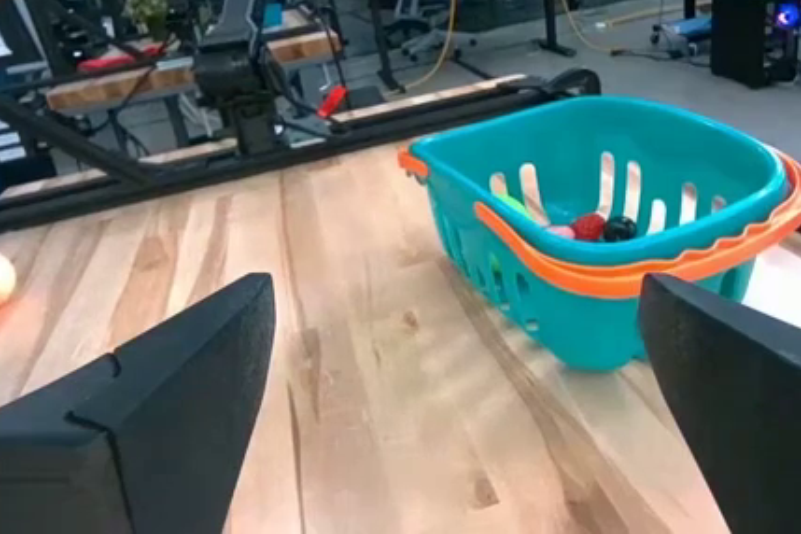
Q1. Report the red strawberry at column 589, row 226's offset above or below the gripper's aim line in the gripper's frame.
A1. down 11.5 centimeters

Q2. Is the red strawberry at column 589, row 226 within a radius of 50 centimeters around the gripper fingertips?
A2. yes

